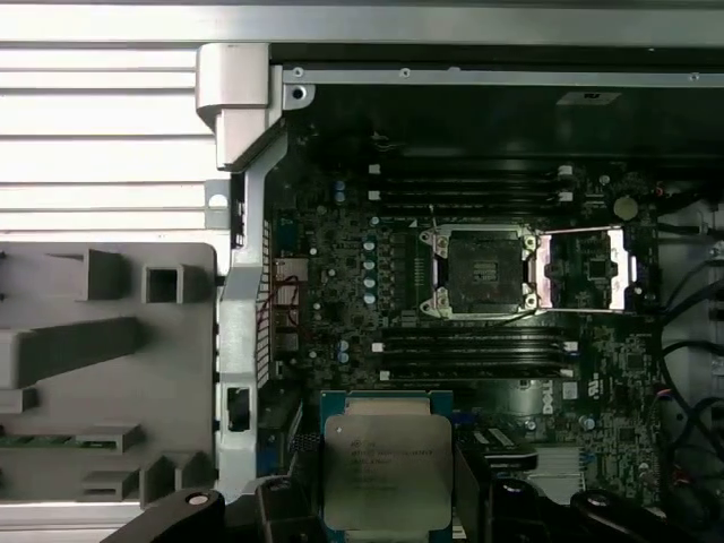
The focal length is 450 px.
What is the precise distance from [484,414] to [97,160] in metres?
0.381

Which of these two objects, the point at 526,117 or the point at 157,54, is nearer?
the point at 526,117

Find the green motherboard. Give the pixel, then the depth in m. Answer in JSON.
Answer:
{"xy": [339, 273], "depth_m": 0.353}

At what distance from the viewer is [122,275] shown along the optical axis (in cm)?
36.6

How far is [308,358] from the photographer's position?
0.350 m

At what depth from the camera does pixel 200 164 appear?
37.6cm

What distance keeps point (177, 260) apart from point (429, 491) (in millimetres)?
292

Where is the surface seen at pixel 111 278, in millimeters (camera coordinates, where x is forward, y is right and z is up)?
(355, -198, -2)

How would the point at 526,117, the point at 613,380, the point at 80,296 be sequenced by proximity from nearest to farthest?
the point at 526,117, the point at 80,296, the point at 613,380

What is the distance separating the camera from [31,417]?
36.0 cm

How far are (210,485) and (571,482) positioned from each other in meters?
0.288

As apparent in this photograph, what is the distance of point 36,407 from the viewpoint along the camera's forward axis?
360 mm

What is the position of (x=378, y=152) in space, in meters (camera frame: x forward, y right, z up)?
(0.343, 0.014, 0.095)

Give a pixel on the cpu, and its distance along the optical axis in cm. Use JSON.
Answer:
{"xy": [388, 468], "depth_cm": 14.8}

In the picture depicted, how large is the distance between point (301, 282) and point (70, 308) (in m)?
0.199

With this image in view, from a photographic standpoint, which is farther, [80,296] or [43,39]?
[43,39]

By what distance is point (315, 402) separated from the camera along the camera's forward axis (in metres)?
0.350

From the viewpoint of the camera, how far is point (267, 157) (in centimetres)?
22.0

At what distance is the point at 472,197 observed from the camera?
355 mm
